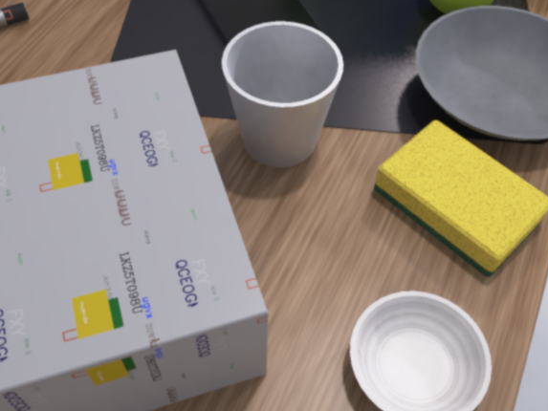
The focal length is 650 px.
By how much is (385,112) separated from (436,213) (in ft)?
0.366

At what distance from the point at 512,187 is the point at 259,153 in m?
0.171

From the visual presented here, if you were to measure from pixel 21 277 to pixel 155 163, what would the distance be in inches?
3.58

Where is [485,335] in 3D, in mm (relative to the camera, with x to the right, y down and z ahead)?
(129, 79, 395)

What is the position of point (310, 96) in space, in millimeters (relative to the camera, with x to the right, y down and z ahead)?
(26, -79, 466)

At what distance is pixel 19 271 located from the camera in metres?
0.318

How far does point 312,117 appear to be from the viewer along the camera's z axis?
41.4 centimetres

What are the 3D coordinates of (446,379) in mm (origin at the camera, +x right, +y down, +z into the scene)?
(100, 101, 374)

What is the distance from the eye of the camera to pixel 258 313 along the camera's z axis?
308 mm

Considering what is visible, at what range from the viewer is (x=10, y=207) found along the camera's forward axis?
0.339 meters

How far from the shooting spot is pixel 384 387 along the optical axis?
0.370 m

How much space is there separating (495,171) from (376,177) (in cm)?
7.9

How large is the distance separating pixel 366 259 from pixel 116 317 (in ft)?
0.588

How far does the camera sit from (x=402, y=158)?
0.438m

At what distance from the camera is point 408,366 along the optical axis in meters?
0.378

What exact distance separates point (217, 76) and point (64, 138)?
0.575 feet

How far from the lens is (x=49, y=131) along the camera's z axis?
368 mm

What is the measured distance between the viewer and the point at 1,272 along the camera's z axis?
31.8 cm
